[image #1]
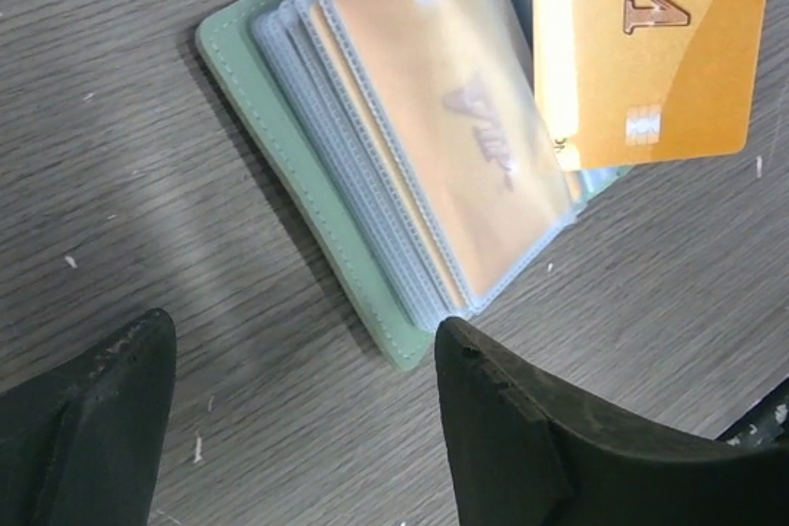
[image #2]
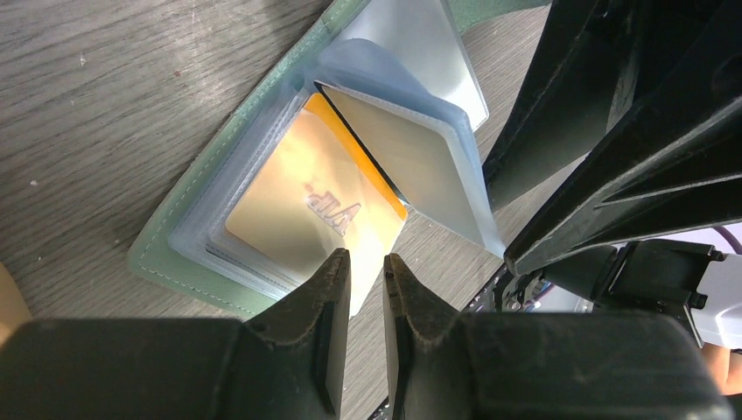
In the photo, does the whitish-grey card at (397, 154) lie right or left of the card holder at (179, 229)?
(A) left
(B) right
B
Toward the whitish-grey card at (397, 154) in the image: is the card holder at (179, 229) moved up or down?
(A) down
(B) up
B
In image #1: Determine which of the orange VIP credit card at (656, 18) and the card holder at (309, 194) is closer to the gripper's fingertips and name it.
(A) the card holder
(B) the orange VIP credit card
A
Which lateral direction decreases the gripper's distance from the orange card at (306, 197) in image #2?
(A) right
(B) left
B
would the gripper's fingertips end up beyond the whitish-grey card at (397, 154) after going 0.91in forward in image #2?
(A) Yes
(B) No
A
